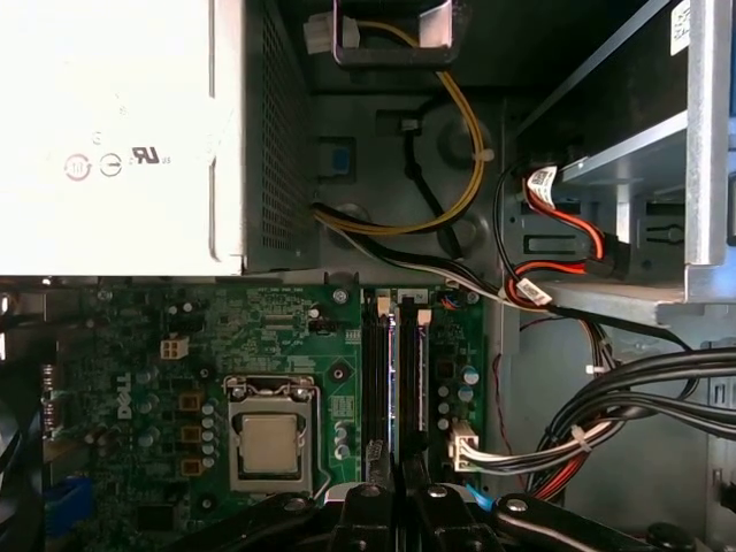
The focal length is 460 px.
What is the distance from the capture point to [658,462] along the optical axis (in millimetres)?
274

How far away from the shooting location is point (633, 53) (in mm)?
137

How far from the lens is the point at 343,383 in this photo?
0.833 feet

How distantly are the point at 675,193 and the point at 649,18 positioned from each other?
0.126m

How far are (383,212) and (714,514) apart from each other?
26.9 cm

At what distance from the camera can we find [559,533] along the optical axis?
9.1cm

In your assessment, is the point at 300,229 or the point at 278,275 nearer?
the point at 300,229

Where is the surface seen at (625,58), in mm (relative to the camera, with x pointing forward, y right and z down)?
(142, 82, -71)

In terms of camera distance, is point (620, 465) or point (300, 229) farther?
point (620, 465)

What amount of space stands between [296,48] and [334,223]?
0.083 meters

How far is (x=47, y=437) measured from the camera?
0.249 meters

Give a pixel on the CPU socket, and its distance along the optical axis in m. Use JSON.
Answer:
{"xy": [270, 442], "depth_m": 0.249}

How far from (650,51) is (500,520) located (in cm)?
13.3

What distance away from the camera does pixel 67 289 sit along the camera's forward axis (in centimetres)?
24.6

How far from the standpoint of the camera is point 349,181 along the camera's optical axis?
0.856ft

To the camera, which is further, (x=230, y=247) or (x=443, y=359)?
(x=443, y=359)

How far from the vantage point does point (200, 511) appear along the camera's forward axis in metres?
0.256

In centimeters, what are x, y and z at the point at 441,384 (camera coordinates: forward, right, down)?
(24.7, 4.0, 5.5)
